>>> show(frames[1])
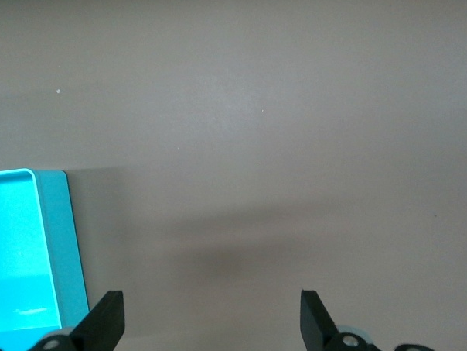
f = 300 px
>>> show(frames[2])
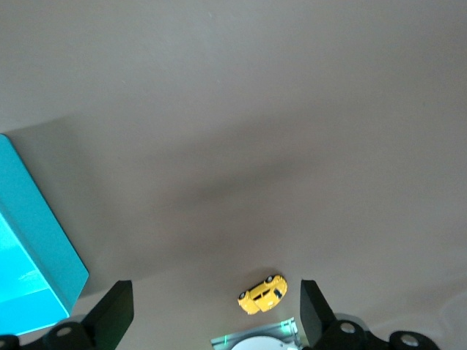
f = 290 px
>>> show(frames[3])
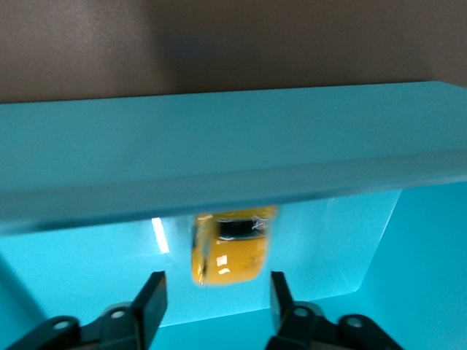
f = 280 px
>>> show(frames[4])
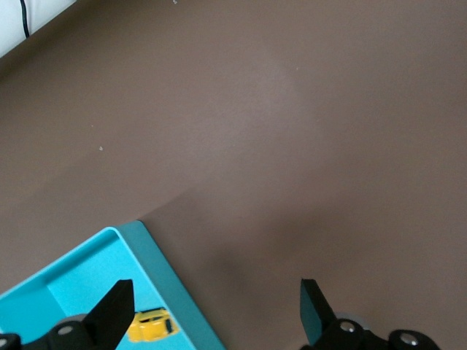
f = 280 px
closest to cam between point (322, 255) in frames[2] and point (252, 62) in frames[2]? Point (252, 62) in frames[2] is closer.
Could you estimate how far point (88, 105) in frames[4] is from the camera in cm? Its depth is about 50.5 cm.
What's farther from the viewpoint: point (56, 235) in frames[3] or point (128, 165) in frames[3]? Point (56, 235) in frames[3], it's more distant.
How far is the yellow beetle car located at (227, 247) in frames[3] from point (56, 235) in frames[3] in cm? That's roughly 11.8 cm.
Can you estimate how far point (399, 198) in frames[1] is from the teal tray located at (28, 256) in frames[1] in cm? Roughly 71.7 cm in a straight line.
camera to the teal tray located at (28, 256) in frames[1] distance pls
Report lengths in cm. Maybe 57.1 cm.
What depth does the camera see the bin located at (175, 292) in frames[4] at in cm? Approximately 46.5 cm.
